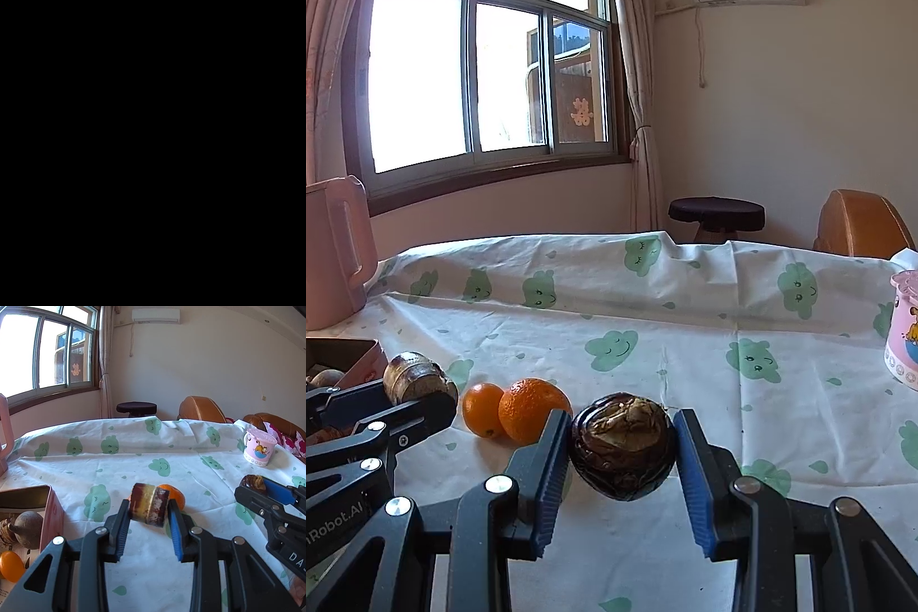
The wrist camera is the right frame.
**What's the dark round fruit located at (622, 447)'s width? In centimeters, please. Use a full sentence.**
Side to side, the width of the dark round fruit located at (622, 447) is about 3.5 cm.

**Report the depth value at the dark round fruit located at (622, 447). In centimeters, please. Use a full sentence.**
Along the camera's viewing axis, the dark round fruit located at (622, 447) is 10.2 cm out.

